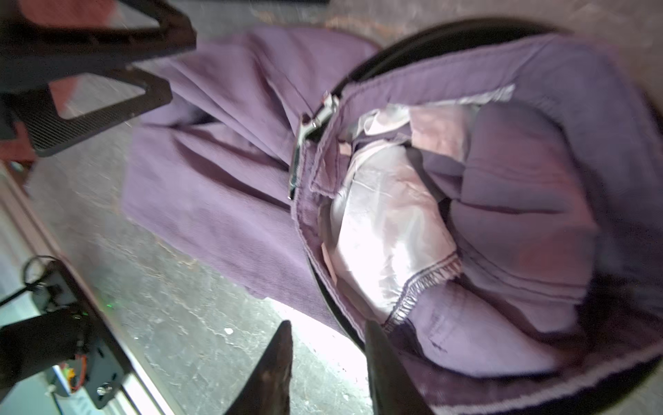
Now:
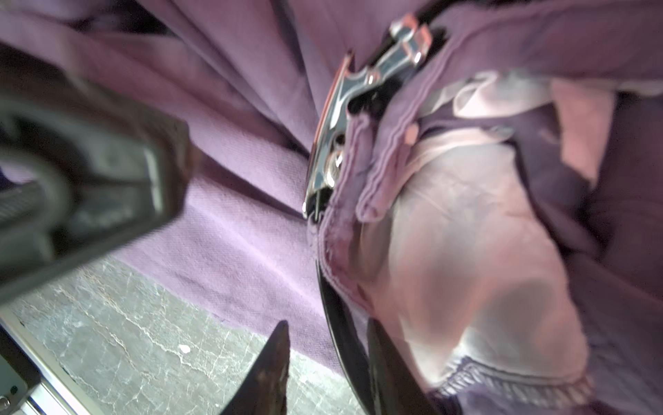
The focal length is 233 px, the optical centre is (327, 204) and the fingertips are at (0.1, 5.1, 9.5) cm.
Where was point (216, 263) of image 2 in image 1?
[246, 250]
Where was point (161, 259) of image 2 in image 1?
[213, 250]
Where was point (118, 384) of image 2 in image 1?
[183, 367]
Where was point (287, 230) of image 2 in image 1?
[287, 218]
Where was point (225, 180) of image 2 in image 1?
[249, 191]
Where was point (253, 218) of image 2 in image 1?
[266, 212]
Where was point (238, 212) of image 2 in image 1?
[257, 209]
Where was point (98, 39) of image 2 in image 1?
[183, 131]
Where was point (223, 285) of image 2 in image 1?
[251, 265]
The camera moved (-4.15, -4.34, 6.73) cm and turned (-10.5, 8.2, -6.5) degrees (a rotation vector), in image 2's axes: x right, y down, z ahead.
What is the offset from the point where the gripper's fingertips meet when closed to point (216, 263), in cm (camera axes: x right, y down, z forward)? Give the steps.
Same point in image 1: (246, 250)
Lens distortion: small
Without the rotation = (246, 250) rotated by (10.5, -8.2, 6.5) degrees = (205, 196)
Shift in y = 196 - 263 = -67 px
Pixels from centre = 196 - 204 = -8 px
Depth = (focal length * move down - pixels from centre * move ahead) / shift = (233 * (-4.34) - (-8) * 6.73) / (-67) = (-1011.22 - (-53.84)) / (-67) = -957.38 / (-67) = 14.3 cm
Right of the camera ≈ -6.8 cm
Down from the camera ≈ 3.3 cm
From the fingertips = (right, down, depth) - fingertips = (-6.8, 3.3, 14.3) - (0.1, 5.1, 9.5) = (-6.9, -1.8, 4.8) cm
If I closed now, would that point be between the fingertips? no
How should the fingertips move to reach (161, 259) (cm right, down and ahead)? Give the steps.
Same point in image 1: (213, 250)
Lens distortion: small
Without the rotation = (213, 250) rotated by (10.5, -8.2, 6.5) degrees = (168, 193)
Shift in y = 193 - 259 = -66 px
Pixels from centre = 193 - 204 = -11 px
Depth = (focal length * move down - pixels from centre * move ahead) / shift = (233 * (-4.34) - (-11) * 6.73) / (-66) = (-1011.22 - (-74.03)) / (-66) = -937.19 / (-66) = 14.2 cm
Right of the camera ≈ -10.2 cm
Down from the camera ≈ 3.1 cm
From the fingertips = (right, down, depth) - fingertips = (-10.2, 3.1, 14.2) - (0.1, 5.1, 9.5) = (-10.3, -2.0, 4.7) cm
If I closed now, would that point be between the fingertips? no
